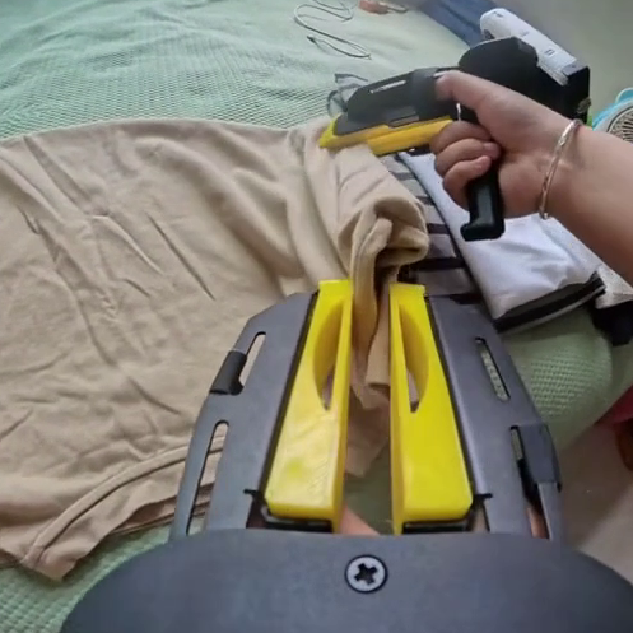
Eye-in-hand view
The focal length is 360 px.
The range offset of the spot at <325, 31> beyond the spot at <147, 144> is 467 mm.
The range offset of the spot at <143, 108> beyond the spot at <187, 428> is 183 mm.
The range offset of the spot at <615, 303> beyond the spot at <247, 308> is 105 mm.
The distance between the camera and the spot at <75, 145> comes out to 406 mm.
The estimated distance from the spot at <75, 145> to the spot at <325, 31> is 898 mm.
